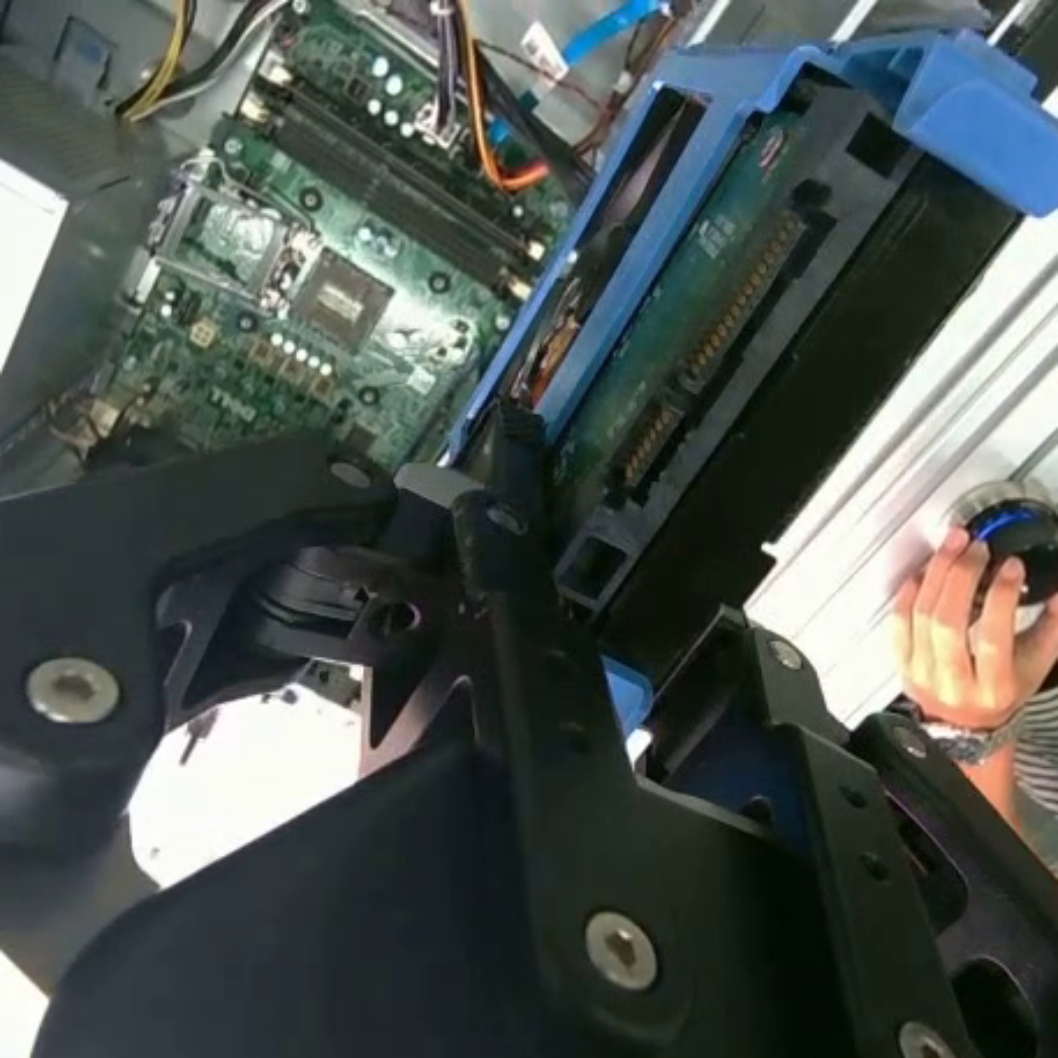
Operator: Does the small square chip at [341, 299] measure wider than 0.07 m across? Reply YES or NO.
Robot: NO.
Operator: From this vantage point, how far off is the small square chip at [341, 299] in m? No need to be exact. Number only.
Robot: 0.48
